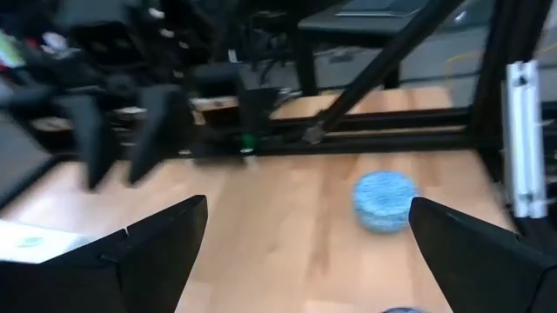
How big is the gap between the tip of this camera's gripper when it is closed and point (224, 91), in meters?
0.154

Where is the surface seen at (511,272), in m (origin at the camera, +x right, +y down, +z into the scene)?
(0.053, 0.026, 0.064)

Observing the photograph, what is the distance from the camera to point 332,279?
26.6 centimetres

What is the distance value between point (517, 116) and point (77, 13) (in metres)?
0.398

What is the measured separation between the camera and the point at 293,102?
21.64 inches

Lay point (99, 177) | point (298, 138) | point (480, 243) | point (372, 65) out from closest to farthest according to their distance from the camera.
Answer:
point (480, 243)
point (99, 177)
point (372, 65)
point (298, 138)

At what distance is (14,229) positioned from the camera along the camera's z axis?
6.77 inches

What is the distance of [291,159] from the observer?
42.0cm

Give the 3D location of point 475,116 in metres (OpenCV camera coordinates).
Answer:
(0.236, -0.053, 0.338)

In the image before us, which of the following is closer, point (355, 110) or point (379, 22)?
point (355, 110)

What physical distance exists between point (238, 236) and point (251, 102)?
164 mm

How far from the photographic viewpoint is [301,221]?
327 millimetres

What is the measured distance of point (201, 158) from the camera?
1.538ft

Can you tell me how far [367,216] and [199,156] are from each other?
0.284m

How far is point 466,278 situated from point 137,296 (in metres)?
0.087

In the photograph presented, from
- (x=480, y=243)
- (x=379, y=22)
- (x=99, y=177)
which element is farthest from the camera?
(x=379, y=22)

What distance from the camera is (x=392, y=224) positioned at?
0.902ft

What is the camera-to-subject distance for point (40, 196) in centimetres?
47.8

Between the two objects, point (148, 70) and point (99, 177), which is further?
point (148, 70)

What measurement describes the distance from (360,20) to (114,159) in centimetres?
66.1

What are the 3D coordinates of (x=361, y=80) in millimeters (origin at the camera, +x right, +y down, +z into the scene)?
(97, -95, 338)

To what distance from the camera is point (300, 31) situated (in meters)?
0.787

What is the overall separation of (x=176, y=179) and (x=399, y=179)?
32.3 cm

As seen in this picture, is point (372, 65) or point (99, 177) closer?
point (99, 177)

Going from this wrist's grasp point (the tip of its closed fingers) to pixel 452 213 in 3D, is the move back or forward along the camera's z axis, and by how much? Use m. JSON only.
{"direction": "back", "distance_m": 0.021}

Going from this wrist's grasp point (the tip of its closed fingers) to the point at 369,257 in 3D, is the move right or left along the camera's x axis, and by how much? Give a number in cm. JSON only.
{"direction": "right", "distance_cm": 7.7}

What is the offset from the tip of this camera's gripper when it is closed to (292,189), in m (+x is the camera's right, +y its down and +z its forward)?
(0.005, 0.021, 0.261)
